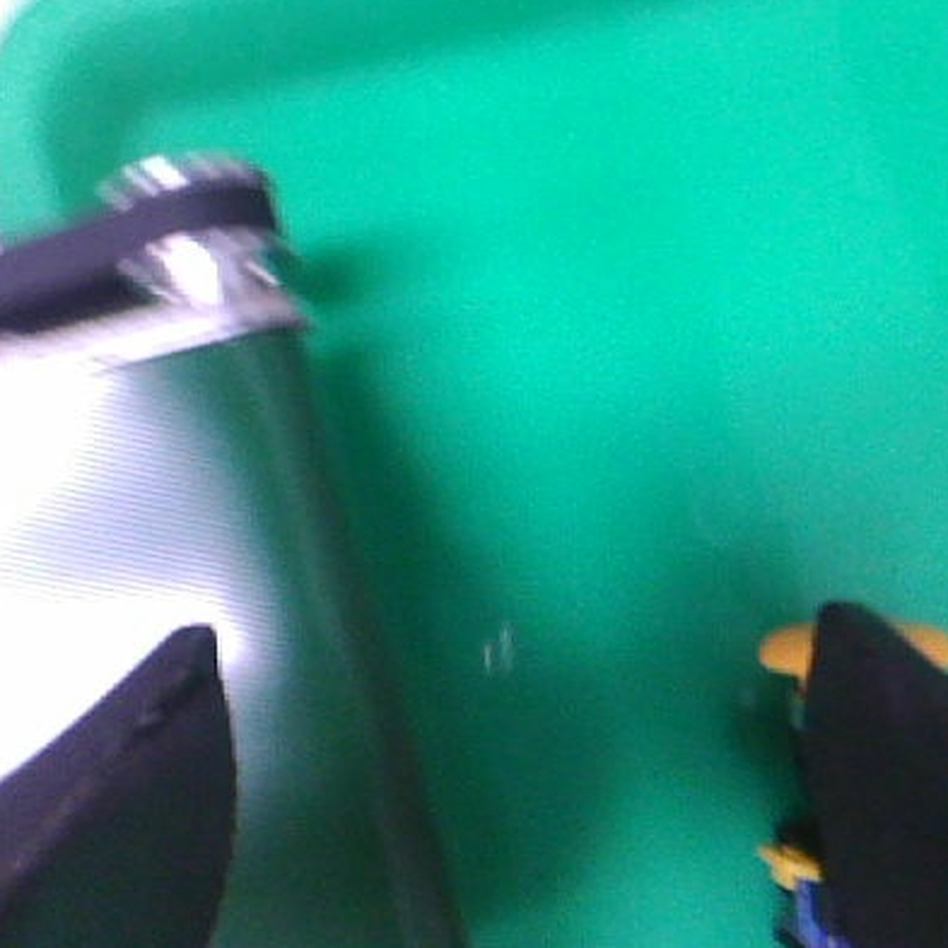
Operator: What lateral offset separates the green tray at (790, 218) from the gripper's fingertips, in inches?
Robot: About 2.4 inches right, I think.
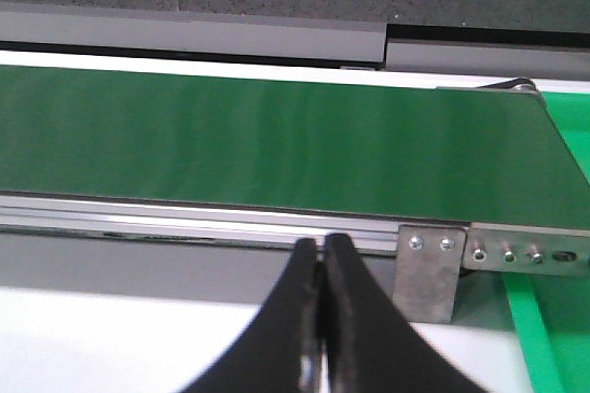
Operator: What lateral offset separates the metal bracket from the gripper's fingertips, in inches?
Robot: About 2.1 inches right, I think.
